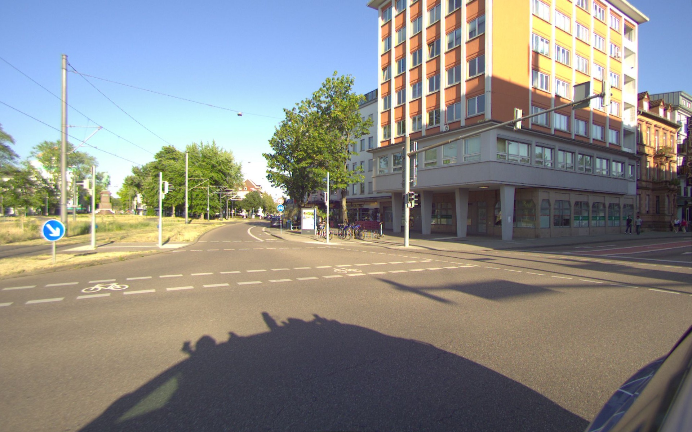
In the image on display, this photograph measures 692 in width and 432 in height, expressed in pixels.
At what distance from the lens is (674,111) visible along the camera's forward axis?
45439 millimetres

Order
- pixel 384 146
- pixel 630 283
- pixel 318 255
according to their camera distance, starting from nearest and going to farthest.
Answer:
pixel 630 283 → pixel 318 255 → pixel 384 146

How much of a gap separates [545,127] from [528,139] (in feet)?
11.2

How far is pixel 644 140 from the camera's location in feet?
130

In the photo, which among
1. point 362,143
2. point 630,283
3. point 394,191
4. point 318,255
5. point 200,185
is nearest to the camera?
point 630,283

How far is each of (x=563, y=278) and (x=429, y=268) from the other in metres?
3.37

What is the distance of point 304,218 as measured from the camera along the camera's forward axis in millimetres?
32334

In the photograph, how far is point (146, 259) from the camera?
40.1 ft

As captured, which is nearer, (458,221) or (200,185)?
(458,221)

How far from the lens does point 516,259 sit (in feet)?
44.1

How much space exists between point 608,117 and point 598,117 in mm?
1978

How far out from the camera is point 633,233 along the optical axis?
1303 inches

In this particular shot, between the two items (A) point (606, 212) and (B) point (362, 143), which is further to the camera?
(B) point (362, 143)

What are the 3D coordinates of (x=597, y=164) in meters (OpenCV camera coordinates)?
(23.49, -4.19, 32.86)

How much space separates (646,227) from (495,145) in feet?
91.2

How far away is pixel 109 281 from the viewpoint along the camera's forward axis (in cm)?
783

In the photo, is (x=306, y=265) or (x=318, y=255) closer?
(x=306, y=265)

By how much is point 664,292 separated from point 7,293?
41.7 feet

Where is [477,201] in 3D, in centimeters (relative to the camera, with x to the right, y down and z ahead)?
(1272, -97, 3345)

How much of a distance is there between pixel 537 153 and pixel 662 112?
29552mm

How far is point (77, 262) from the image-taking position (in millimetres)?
10481

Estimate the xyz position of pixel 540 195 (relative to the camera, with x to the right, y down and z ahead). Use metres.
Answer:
(15.93, -1.24, 28.57)

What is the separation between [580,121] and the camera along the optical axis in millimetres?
32635
